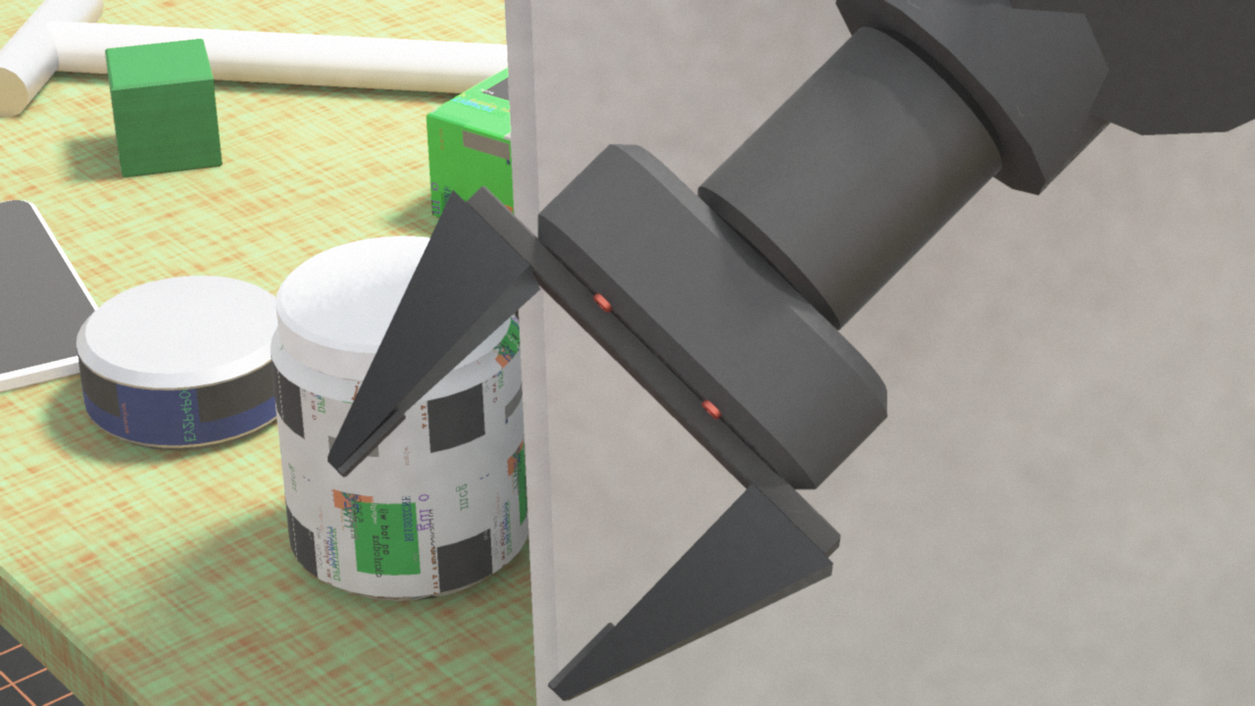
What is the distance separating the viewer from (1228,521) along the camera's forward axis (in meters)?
0.79

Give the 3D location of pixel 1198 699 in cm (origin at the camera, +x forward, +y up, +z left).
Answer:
(82.5, -10.6, -17.4)

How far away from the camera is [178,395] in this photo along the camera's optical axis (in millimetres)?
1030

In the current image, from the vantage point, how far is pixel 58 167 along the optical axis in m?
1.26

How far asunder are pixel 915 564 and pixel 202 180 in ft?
1.77

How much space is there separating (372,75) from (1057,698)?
0.60m

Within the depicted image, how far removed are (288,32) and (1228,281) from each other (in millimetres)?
740

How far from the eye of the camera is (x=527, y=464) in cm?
80.9

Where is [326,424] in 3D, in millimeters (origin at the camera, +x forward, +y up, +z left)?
(921, -24, 103)

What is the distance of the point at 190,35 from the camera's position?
4.361 ft

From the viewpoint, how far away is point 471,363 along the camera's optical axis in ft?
3.02

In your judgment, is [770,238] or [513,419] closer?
[770,238]

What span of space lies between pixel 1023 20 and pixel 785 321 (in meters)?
0.08

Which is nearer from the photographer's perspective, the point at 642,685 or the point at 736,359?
the point at 736,359

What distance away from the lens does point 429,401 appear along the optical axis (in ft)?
3.00

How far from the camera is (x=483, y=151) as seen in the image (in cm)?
117.6

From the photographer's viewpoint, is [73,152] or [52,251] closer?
[52,251]
